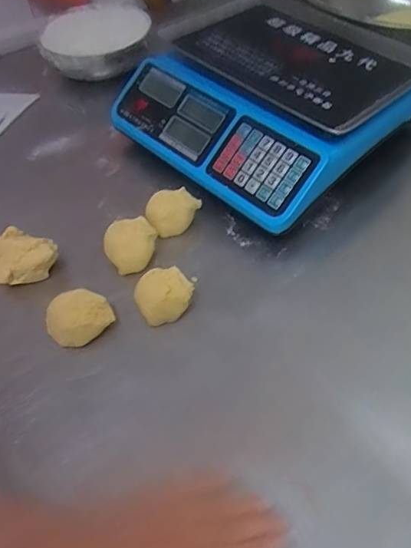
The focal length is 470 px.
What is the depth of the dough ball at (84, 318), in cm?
47.8
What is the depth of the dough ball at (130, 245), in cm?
53.2
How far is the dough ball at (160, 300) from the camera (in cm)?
49.2
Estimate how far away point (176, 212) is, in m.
0.550
